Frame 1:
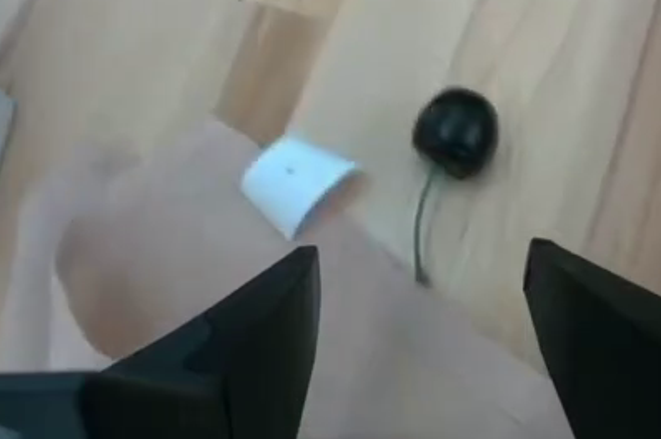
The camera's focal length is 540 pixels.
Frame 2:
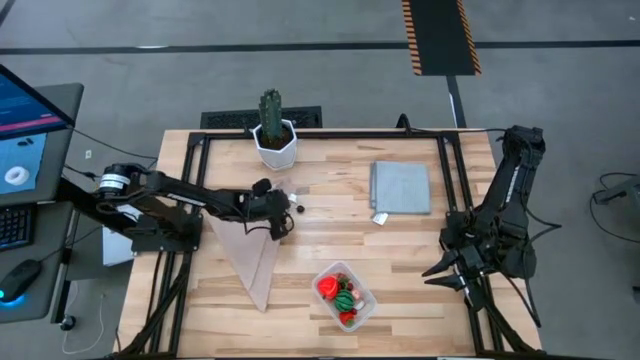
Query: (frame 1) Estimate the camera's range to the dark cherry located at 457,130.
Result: 6.0 in.
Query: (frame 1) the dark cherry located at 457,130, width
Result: 0.9 in.
